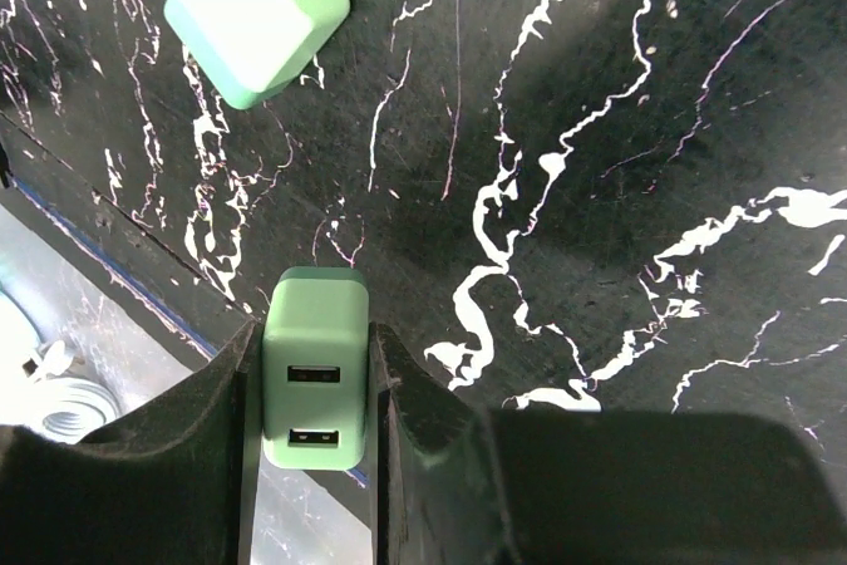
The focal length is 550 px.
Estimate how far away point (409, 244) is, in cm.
19.8
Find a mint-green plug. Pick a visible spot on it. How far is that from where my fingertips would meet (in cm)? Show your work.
Where the fingertips would meet: pixel (318, 333), depth ≈ 14.9 cm
Mint-green plug: pixel (314, 389), depth ≈ 13.0 cm
Forward = object depth − fingertip depth = 13.0 − 14.9 = -1.9 cm
Right of the fingertips ≈ 0.0 cm
Down from the fingertips ≈ 1.1 cm
Distance = √(forward² + right² + down²) = √((-1.9)² + 0.0² + 1.1²) = 2.2 cm
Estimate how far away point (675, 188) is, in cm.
13.2
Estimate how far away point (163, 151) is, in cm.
26.5
